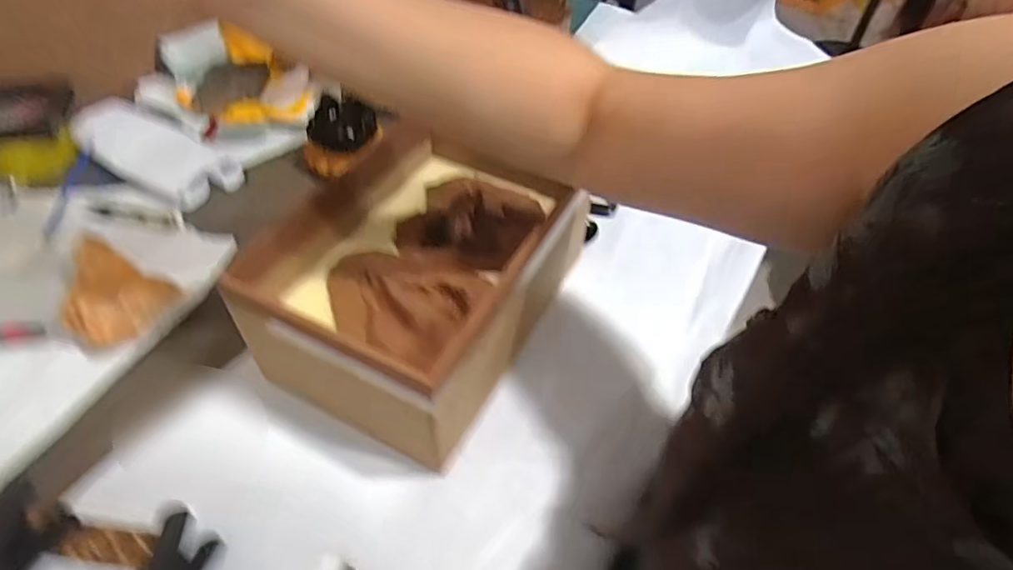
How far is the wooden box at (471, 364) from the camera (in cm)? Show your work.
Opposite edges: (474, 155), (311, 404)
Physical size ≈ 25.1 cm
Apparent size = √((474 - 311)² + (404 - 155)²) = 298 px
Focal length ≈ 580 px
Depth = focal length × physical size / apparent size = 580 × 25.1 / 298 = 48.9 cm
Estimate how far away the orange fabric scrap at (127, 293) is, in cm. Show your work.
Opposite edges: (77, 240), (177, 304)
Physical size ≈ 10.1 cm
Apparent size = √((177 - 77)² + (304 - 240)²) = 119 px
Depth = focal length × physical size / apparent size = 580 × 10.1 / 119 = 49.2 cm
